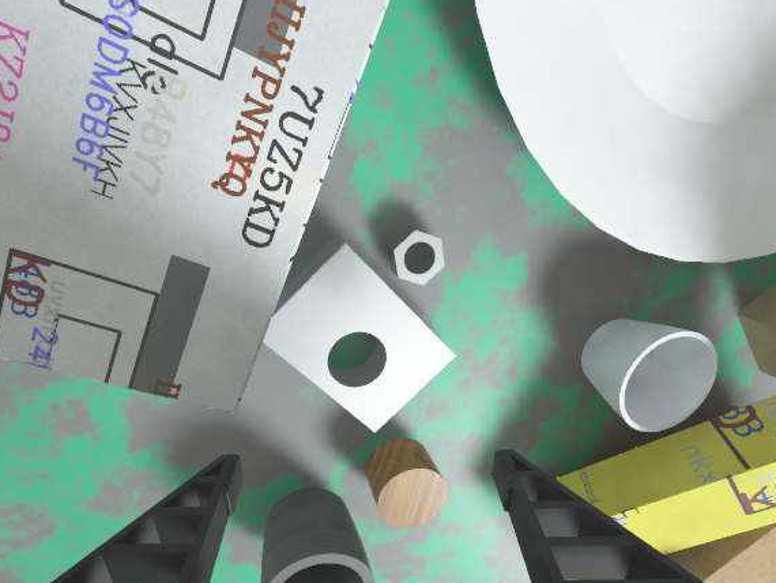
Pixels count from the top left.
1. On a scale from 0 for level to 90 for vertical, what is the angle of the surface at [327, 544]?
89°
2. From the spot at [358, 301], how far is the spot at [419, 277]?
28mm
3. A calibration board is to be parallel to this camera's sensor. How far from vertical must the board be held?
67°
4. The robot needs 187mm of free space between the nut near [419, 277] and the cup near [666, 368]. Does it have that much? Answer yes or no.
No
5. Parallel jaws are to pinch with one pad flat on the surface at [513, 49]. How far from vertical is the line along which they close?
23°
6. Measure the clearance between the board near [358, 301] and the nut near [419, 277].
5mm
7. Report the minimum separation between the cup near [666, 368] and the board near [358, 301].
70mm
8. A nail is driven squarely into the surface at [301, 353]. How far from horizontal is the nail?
90°
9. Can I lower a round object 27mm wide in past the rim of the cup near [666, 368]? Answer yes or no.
Yes
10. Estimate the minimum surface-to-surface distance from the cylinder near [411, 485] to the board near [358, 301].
20mm
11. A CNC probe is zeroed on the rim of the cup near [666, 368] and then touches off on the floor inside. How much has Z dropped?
28mm
